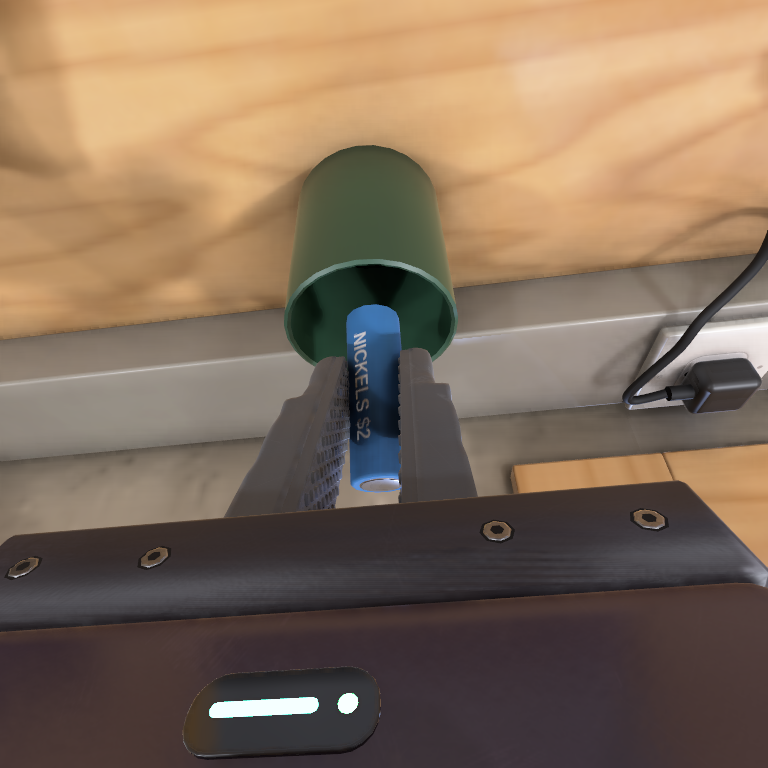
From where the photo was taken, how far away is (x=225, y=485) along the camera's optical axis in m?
0.363

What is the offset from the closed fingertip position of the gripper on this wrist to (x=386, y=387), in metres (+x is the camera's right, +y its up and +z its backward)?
(0.004, -0.002, 0.014)

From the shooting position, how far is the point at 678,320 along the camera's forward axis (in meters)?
0.288

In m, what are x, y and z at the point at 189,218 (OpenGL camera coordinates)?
(-0.111, 0.095, -0.271)

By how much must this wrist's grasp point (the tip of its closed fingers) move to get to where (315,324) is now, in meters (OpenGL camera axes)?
(-0.033, 0.030, -0.065)

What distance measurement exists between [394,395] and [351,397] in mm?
16

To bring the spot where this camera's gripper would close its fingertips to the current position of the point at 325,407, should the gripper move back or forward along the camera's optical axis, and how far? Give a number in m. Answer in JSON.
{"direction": "back", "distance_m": 0.046}

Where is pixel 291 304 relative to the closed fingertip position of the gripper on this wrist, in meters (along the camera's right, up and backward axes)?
(-0.037, 0.033, -0.018)

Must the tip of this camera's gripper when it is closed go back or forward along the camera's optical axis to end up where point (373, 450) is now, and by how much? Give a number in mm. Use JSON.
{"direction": "back", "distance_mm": 26}

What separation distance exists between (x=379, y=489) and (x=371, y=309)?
70 mm

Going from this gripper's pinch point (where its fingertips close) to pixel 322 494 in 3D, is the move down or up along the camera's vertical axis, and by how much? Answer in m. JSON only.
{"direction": "down", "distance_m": 0.028}

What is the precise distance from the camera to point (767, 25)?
0.675 feet

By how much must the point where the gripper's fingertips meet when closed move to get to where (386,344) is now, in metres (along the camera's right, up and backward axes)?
(0.004, 0.014, 0.004)

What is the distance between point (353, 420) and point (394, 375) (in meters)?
0.023

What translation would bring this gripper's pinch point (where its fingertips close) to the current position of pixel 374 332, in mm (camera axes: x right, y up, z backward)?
(-1, 19, 3)

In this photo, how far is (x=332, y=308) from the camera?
10.59 inches

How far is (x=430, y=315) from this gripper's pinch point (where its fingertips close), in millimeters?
80

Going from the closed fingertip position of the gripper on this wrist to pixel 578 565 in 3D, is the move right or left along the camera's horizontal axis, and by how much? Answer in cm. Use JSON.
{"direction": "right", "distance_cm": 2.7}

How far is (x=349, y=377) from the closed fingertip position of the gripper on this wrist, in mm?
11

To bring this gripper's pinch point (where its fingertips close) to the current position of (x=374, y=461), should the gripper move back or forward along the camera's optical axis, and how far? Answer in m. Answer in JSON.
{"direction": "back", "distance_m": 0.027}
